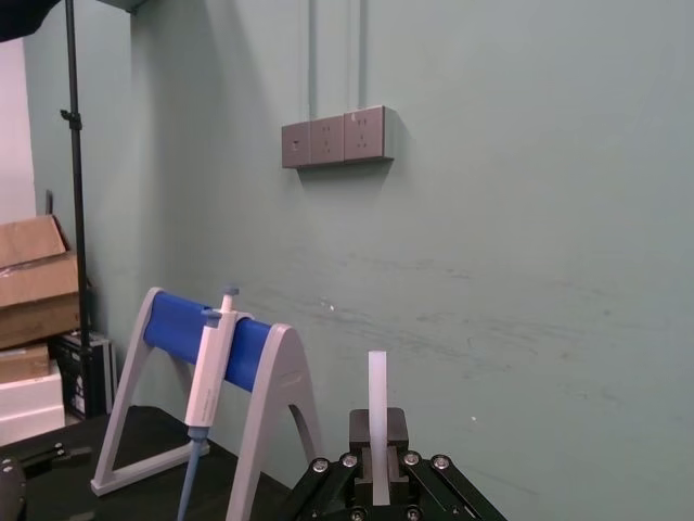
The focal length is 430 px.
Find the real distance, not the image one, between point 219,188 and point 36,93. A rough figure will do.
1.6 metres.
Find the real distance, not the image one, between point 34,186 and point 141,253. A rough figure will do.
1.3 metres.
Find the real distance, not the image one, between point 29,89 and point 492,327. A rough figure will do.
2.5 metres.
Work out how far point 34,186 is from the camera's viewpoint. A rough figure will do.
2.2 metres.
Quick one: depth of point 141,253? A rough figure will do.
1.4 metres.
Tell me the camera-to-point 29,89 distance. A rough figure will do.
2.1 metres.
